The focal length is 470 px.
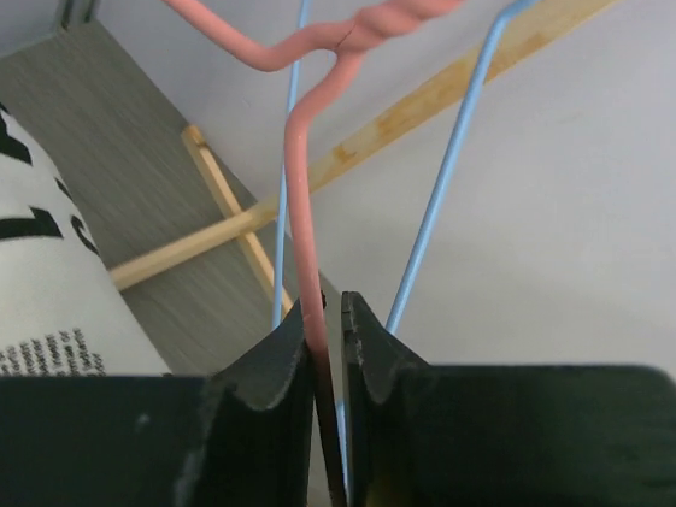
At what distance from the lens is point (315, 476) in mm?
560

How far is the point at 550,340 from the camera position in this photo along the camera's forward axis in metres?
0.505

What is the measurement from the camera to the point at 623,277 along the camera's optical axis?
0.410 m

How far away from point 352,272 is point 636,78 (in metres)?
0.384

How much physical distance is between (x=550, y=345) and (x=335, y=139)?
0.319m

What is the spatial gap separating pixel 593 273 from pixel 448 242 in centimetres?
13.8

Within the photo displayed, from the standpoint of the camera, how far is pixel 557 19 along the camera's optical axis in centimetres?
26.0

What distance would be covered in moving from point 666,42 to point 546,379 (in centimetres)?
35.1

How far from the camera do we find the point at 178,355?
1.667ft

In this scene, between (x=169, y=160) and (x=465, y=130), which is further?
(x=169, y=160)

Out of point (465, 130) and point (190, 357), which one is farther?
point (190, 357)

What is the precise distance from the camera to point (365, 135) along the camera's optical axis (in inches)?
15.20

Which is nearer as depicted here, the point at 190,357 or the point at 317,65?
the point at 317,65

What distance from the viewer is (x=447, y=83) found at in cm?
32.3

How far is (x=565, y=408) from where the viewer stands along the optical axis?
1.29 inches

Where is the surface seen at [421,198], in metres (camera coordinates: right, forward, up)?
(0.084, 0.475, 0.056)

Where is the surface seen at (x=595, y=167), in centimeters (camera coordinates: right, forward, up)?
(20.1, 36.2, 6.7)

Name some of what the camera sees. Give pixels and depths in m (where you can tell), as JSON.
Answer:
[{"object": "blue wire hanger", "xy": [427, 228]}, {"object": "pale wooden slats", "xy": [378, 146], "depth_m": 0.385}, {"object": "pink wire hanger", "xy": [298, 194]}]
